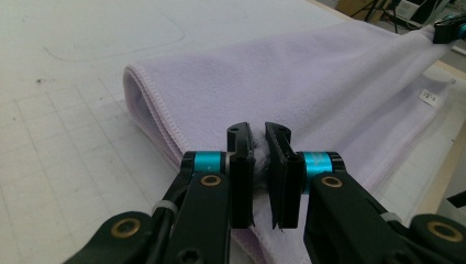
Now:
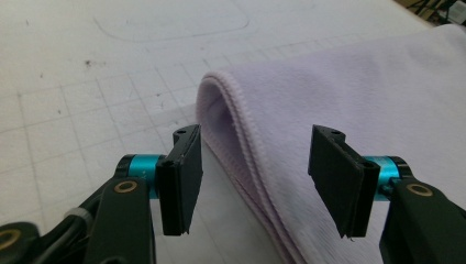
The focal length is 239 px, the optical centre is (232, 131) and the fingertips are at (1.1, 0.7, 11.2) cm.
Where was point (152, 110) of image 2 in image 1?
[95, 110]
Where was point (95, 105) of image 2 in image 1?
[45, 111]
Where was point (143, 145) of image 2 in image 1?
[87, 136]
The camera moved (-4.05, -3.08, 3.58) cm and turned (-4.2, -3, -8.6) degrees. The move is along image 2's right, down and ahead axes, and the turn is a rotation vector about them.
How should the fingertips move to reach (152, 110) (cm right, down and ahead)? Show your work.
In image 1: (95, 110)
Lens distortion: small
Corrected for the turn = (95, 110) rotated by (4.2, 3, 8.6) degrees = (115, 74)
Shift in x = 115 - 152 = -37 px
Pixels from centre = 115 - 232 = -117 px
Depth = (focal length * move right - pixels from centre * move ahead) / shift = (239 * (-4.05) - (-117) * 3.58) / (-37) = (-967.95 - (-418.86)) / (-37) = -549.09 / (-37) = 14.8 cm
Right of the camera = (x - centre x) * depth / focal length = (152 - 232) * 14.8 / 239 = -5.0 cm
Down from the camera = (y - centre y) * depth / focal length = (110 - 131) * 14.8 / 239 = -1.3 cm
From the fingertips = (right, down, depth) - fingertips = (-5.0, -1.3, 14.8) - (1.1, 0.7, 11.2) = (-6.1, -2.0, 3.6) cm
Would closing now pinch that exact spot? no
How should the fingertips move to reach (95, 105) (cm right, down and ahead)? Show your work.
In image 1: (45, 111)
Lens distortion: small
Corrected for the turn = (45, 111) rotated by (4.2, 3, 8.6) degrees = (68, 68)
Shift in y = 68 - 105 = -37 px
Pixels from centre = 68 - 131 = -63 px
Depth = (focal length * move down - pixels from centre * move ahead) / shift = (239 * (-3.08) - (-63) * 3.58) / (-37) = (-736.12 - (-225.54)) / (-37) = -510.58 / (-37) = 13.8 cm
Right of the camera = (x - centre x) * depth / focal length = (95 - 232) * 13.8 / 239 = -7.9 cm
Down from the camera = (y - centre y) * depth / focal length = (105 - 131) * 13.8 / 239 = -1.5 cm
From the fingertips = (right, down, depth) - fingertips = (-7.9, -1.5, 13.8) - (1.1, 0.7, 11.2) = (-9.0, -2.2, 2.6) cm
Would closing now pinch that exact spot? no
